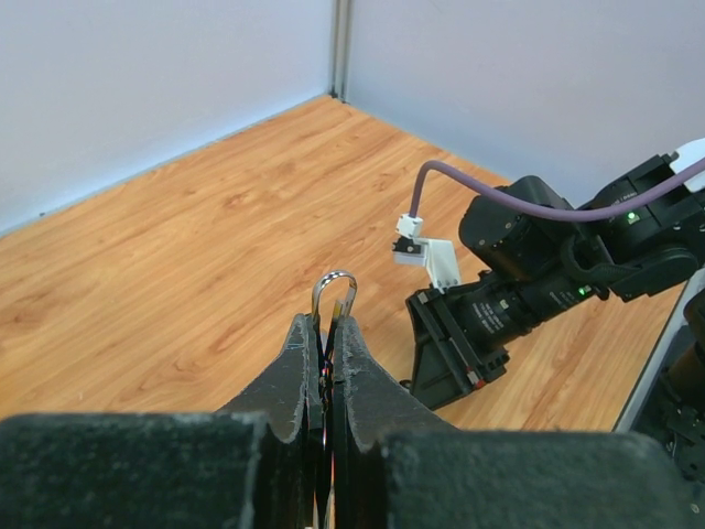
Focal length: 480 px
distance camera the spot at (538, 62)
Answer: 75.2cm
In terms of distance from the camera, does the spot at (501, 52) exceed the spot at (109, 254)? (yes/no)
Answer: Yes
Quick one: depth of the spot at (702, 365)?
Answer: 47.1cm
